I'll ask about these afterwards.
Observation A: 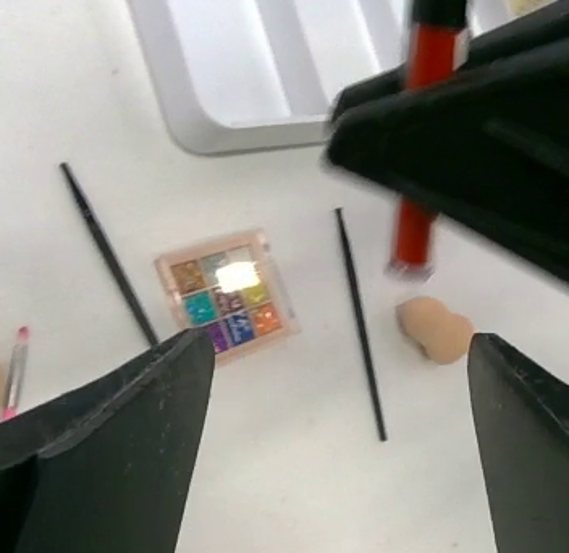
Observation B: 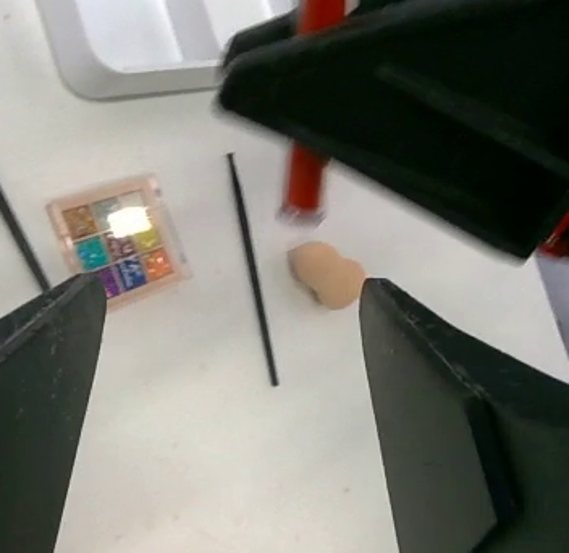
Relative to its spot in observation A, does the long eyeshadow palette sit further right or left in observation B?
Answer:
left
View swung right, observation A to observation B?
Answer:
yes
